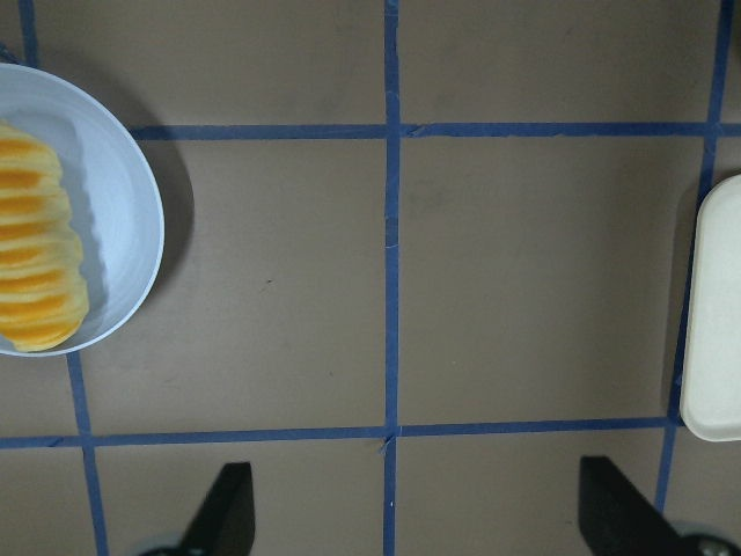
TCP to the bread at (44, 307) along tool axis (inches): 8
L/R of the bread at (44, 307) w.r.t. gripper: left
